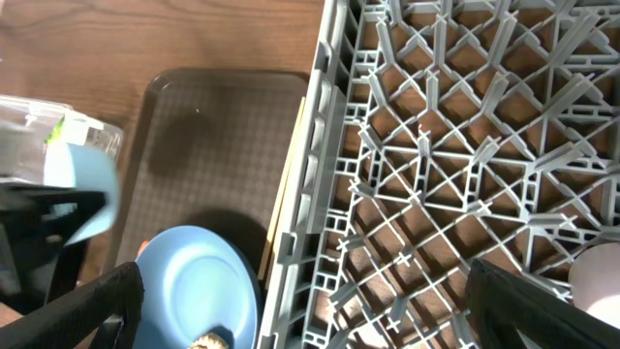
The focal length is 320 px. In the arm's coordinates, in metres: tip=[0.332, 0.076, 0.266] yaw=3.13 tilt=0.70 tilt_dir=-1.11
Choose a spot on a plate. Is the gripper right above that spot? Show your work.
Plate: at (199, 279)
Where the gripper would land: (397, 248)
Offset right in the image ~ -0.260 m
Offset up in the image ~ -0.047 m
Image right, in the arm's axes = (cos(yaw), sin(yaw)) = (cos(3.13), sin(3.13)) = (-1.000, 0.012)
Image up, in the arm's axes = (-sin(yaw), cos(yaw)) = (-0.012, -1.000)
Move = offset right * image right + offset up * image up = -0.260 * (-1.000, 0.012) + (-0.047) * (-0.012, -1.000) = (0.261, 0.044) m
Target = tip + move = (0.332, 0.076) + (0.261, 0.044) = (0.593, 0.120) m
Length of the move = sqrt(0.261**2 + 0.044**2) = 0.265 m
Lined up (within 0.02 m)? 0.265 >= 0.02, so no
